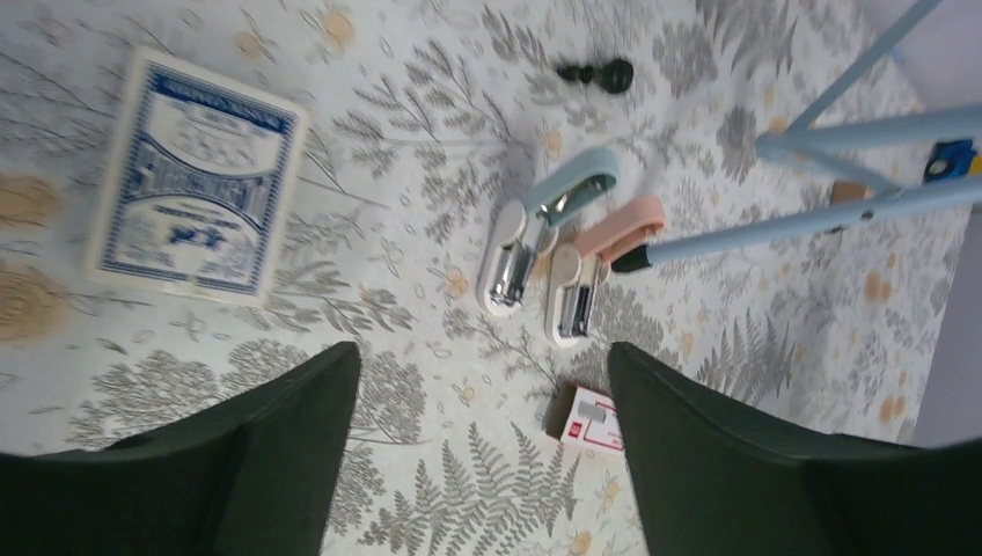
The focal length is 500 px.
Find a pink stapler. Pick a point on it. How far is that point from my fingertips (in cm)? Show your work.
Where the fingertips would meet: at (486, 346), depth: about 14.9 cm
Pink stapler: at (622, 232), depth: about 27.3 cm
Ahead = object depth - fingertip depth = 27.3 - 14.9 = 12.4 cm
Right of the fingertips: about 7.3 cm
Down from the fingertips: about -4.7 cm
Distance = sqrt(ahead^2 + right^2 + down^2) = sqrt(12.4^2 + 7.3^2 + (-4.7)^2) = 15.1 cm
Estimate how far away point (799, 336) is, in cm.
49.8
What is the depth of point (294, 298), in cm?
23.9
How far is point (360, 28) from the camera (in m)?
0.242
